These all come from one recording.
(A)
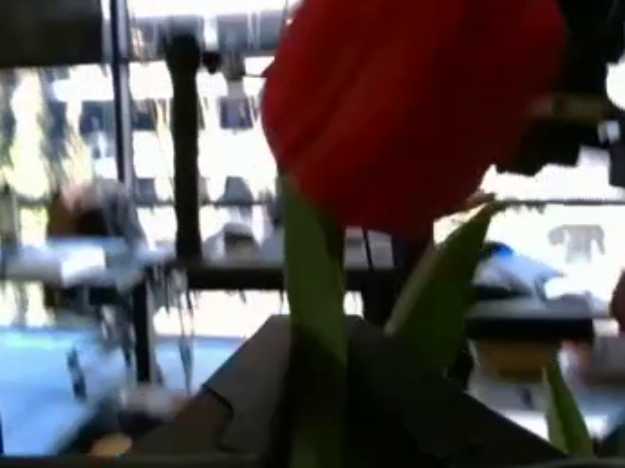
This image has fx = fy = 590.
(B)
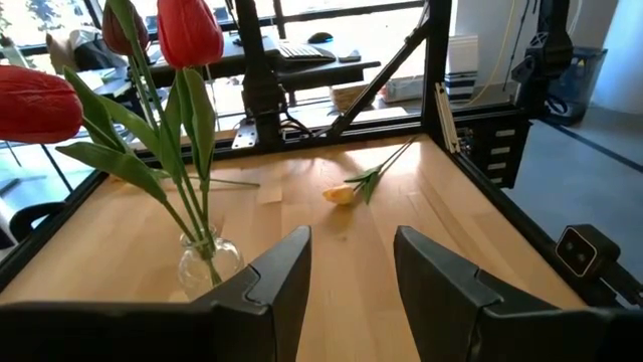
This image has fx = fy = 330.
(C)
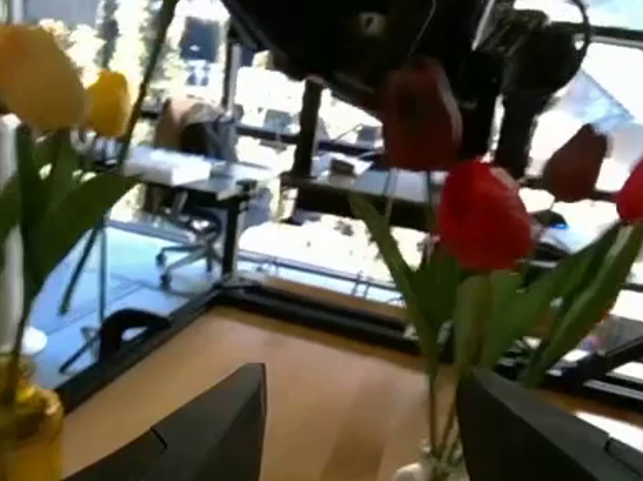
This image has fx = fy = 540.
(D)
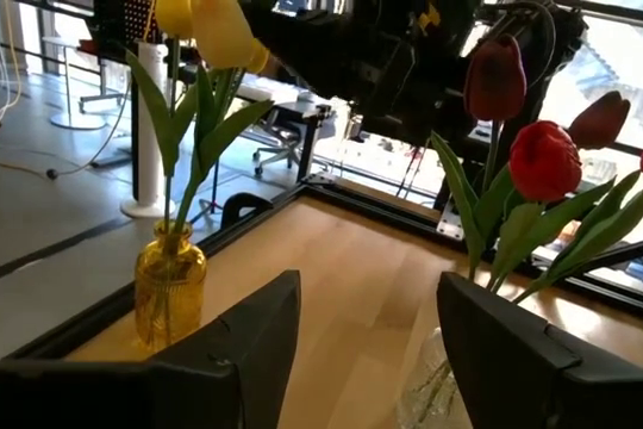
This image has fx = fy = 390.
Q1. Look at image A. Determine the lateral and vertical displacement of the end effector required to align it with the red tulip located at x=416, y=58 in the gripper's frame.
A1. right by 1.2 cm, up by 5.0 cm

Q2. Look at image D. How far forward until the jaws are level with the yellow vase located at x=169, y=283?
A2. roughly 22.0 cm

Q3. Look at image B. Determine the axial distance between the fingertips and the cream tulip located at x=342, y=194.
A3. roughly 39.9 cm

